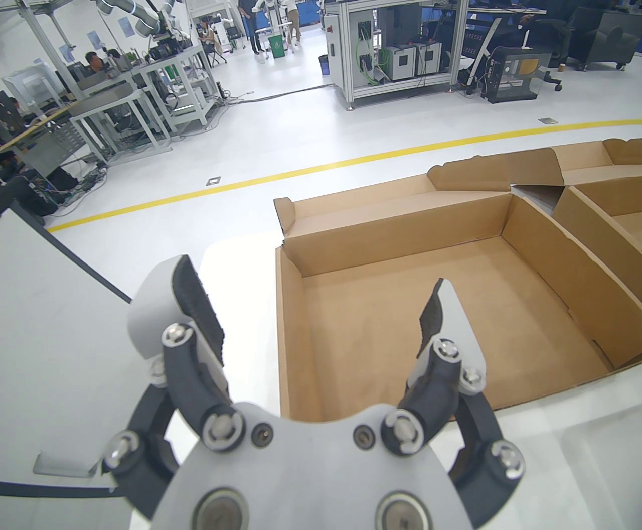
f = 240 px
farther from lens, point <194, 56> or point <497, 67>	Point <194, 56>.
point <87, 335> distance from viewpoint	43.5 centimeters.
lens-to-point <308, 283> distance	34.3 centimeters.
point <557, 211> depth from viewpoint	30.9 centimeters.
